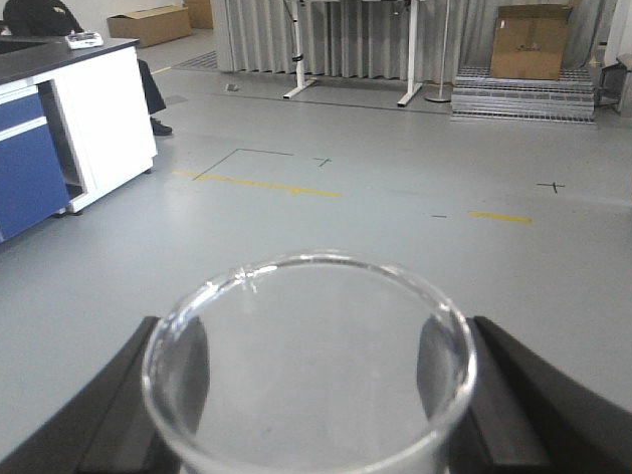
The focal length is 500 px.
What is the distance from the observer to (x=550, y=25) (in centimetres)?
342.5

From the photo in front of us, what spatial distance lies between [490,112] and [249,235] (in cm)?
223.0

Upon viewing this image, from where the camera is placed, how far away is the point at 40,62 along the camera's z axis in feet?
7.426

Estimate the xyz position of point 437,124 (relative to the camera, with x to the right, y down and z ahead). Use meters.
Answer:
(0.870, -0.812, 3.527)

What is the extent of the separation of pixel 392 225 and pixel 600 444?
2.270 metres

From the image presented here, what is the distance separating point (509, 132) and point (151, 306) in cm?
257.6

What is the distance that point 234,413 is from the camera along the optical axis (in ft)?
0.384

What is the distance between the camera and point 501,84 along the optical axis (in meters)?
3.699

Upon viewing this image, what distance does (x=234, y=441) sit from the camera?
0.113 meters

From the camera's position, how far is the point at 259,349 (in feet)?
0.400

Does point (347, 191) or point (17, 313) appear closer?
point (17, 313)

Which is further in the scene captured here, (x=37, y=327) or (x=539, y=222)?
(x=539, y=222)

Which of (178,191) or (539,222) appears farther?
(178,191)

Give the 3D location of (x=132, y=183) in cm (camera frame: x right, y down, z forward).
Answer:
(-106.6, -31.3, 287.3)

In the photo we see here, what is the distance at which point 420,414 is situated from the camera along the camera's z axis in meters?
0.113

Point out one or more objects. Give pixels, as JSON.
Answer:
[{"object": "beaker", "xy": [307, 297]}]

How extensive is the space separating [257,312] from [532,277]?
2000 mm

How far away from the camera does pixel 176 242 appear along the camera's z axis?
2.278 m
